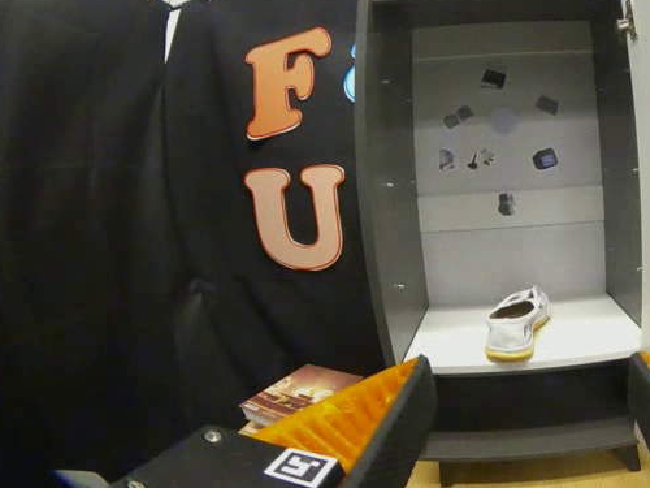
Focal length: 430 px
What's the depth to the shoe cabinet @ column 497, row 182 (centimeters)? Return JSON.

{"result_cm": 68.5}

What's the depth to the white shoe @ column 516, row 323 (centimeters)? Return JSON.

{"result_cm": 49.8}

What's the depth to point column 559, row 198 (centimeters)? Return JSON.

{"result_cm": 64.6}

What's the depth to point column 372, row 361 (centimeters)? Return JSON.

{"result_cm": 105.8}

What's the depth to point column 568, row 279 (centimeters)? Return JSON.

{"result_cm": 66.6}

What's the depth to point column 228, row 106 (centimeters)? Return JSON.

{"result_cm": 110.5}

